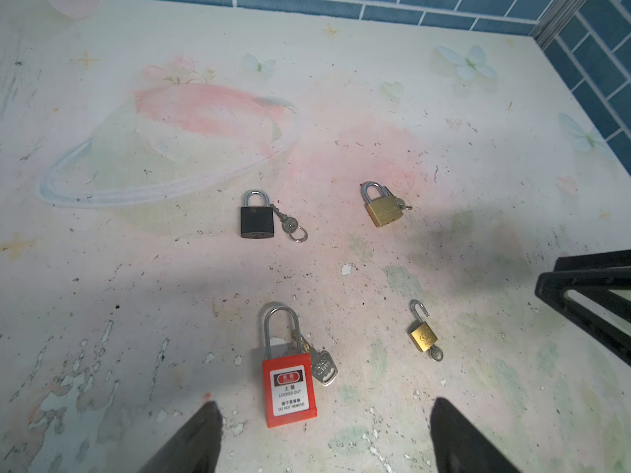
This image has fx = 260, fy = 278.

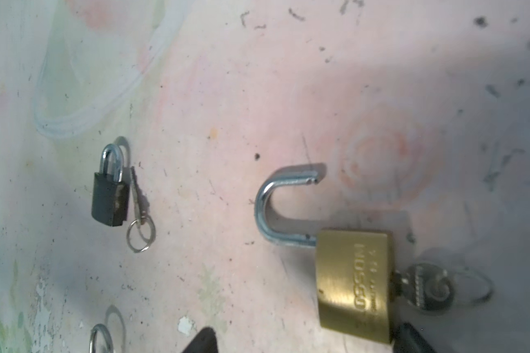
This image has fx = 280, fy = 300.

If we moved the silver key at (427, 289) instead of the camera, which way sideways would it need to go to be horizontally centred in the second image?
left
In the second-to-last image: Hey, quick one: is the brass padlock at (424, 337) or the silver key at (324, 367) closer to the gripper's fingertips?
the silver key
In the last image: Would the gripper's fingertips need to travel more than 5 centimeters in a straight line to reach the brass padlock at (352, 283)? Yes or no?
no
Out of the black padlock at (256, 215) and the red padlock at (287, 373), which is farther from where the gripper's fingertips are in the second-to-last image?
the black padlock
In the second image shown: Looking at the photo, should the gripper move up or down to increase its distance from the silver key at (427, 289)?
down
